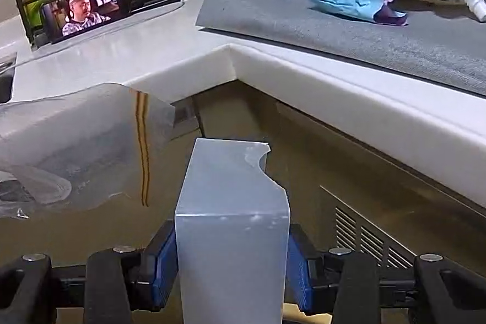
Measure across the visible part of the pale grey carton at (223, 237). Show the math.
Actual span ≈ 3.4 cm
Endpoints: (175, 235), (289, 241)
Apparent span = √((289 − 175)² + (241 − 235)²) = 114 px
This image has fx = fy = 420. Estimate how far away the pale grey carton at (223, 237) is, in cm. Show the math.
Distance = focal length × actual span / apparent span = 420 × 3.4 / 114 = 12.5 cm
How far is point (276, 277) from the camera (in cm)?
12.2
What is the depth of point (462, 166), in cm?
20.3
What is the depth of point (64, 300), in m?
0.09
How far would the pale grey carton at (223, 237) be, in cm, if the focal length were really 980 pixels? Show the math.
Distance = focal length × actual span / apparent span = 980 × 3.4 / 114 = 29.2 cm
